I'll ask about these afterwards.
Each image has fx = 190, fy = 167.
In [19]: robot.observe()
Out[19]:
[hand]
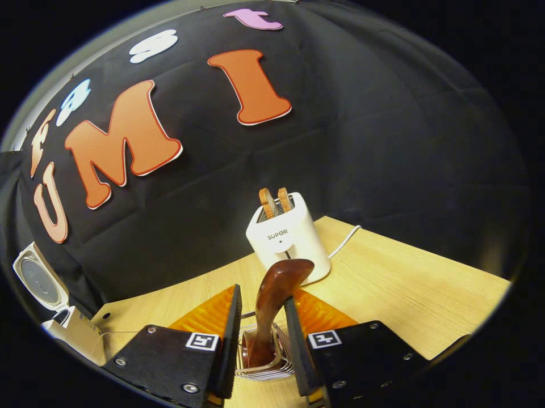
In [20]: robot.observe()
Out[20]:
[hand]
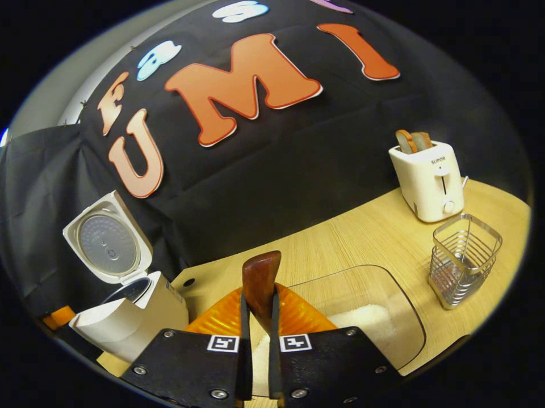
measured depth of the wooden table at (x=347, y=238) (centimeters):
38.3
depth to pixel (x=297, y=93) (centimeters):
34.2
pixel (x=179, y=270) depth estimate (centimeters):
62.8
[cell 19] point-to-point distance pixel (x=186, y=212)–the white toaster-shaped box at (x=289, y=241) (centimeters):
27.3
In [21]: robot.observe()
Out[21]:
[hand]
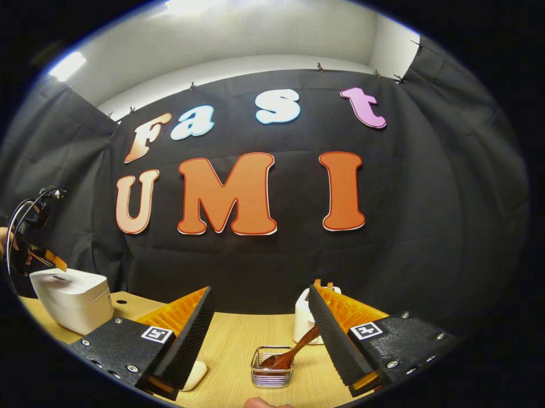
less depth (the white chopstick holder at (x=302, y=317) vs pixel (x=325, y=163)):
white chopstick holder at (x=302, y=317)
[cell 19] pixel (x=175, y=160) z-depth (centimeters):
35.8
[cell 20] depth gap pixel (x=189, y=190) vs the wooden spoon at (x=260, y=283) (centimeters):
37.1
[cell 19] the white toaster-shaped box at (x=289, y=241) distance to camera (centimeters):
26.8
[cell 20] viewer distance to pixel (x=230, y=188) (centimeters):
46.7
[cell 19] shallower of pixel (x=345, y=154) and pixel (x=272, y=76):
pixel (x=272, y=76)
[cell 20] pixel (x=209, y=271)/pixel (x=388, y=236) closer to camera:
pixel (x=388, y=236)
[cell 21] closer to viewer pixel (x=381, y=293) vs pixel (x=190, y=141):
pixel (x=381, y=293)
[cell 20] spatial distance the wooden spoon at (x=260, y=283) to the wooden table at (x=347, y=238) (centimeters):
33.4
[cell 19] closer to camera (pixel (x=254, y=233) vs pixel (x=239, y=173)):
pixel (x=254, y=233)
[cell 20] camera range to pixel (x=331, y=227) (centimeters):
46.1
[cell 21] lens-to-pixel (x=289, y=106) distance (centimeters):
65.2
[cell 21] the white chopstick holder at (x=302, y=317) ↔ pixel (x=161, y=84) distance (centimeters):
162.3
